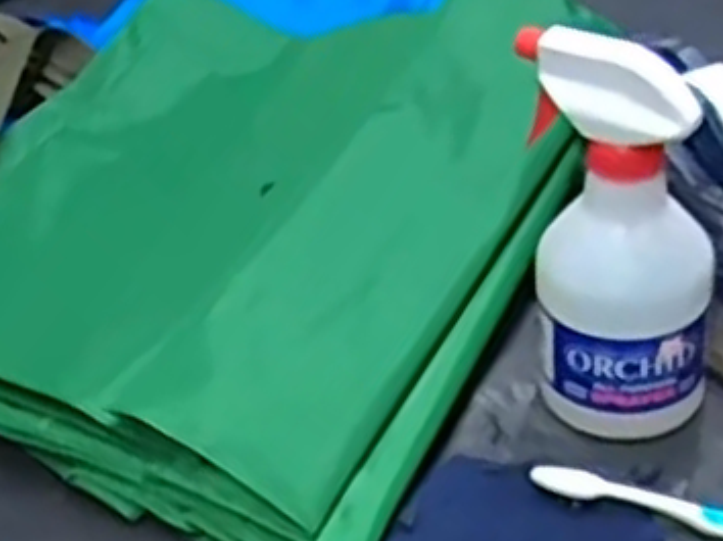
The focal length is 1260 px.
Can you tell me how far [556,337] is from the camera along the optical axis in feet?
1.918

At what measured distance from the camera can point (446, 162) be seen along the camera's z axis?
672mm

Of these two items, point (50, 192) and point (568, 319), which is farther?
point (50, 192)

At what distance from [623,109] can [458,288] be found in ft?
0.465

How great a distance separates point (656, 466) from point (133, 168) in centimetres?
38.9

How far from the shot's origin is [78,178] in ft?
2.587

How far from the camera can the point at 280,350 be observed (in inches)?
23.04

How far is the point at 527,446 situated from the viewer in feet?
2.011

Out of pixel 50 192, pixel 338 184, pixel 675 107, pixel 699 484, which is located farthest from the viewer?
pixel 50 192

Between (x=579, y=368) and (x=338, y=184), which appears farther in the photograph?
(x=338, y=184)

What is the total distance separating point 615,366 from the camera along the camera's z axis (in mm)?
577

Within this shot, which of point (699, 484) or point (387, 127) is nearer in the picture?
point (699, 484)

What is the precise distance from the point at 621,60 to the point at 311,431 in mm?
209

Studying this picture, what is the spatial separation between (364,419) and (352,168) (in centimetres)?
15.2

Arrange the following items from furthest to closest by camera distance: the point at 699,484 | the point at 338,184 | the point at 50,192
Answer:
the point at 50,192, the point at 338,184, the point at 699,484

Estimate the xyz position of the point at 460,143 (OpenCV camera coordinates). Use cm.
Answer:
(5.3, -6.8, 67.8)

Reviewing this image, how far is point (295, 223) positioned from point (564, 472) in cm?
18.3

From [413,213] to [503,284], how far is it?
60 mm

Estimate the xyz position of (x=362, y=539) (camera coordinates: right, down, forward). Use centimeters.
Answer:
(0.0, 11.7, 55.0)

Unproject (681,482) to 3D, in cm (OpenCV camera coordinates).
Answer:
(14.4, 9.6, 57.5)

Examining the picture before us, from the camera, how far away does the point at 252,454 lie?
55.2 centimetres

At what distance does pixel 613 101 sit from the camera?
0.526 metres

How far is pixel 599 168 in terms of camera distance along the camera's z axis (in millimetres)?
548
